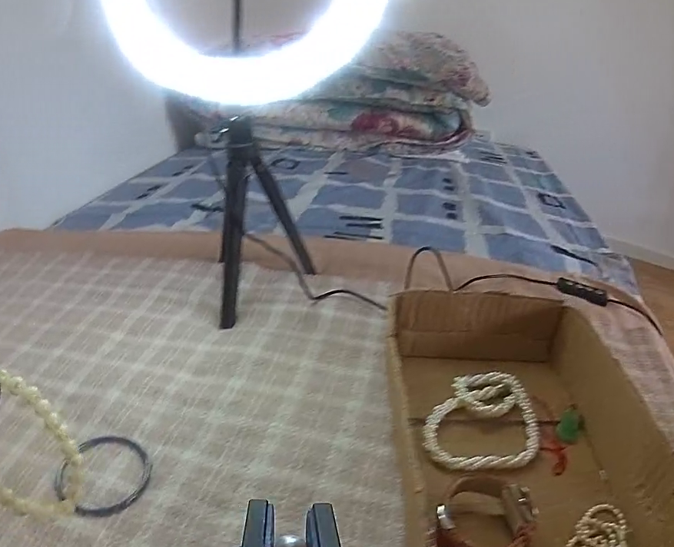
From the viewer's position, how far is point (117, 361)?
0.38 metres

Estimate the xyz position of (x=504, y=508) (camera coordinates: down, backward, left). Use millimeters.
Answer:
(132, -243, -104)

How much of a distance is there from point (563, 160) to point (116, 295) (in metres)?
1.52

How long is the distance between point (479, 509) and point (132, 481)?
0.750ft

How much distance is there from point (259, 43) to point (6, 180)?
0.67 m

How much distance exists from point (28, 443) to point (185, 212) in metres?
0.52

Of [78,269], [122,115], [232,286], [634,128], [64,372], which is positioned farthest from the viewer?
[634,128]

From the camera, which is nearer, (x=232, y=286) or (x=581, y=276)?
(x=232, y=286)

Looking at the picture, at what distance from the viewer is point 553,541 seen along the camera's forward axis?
23.4 centimetres

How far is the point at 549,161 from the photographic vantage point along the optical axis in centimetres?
152.2

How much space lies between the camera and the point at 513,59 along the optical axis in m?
1.40

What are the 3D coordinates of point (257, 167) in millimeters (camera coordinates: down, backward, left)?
(-107, -455, 75)

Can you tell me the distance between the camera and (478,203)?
856 millimetres

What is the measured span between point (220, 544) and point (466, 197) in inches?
30.82

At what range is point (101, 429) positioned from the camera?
1.018ft

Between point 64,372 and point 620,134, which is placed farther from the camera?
point 620,134

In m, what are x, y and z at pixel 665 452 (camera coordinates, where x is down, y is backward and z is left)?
(0.096, -0.234, -0.215)

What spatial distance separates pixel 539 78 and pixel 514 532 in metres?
1.55

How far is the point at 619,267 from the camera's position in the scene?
0.66m

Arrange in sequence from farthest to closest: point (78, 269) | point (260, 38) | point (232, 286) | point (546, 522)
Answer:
1. point (260, 38)
2. point (78, 269)
3. point (232, 286)
4. point (546, 522)

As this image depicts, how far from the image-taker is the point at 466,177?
1.02 meters

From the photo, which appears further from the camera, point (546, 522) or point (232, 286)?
point (232, 286)

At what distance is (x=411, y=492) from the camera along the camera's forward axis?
227 millimetres
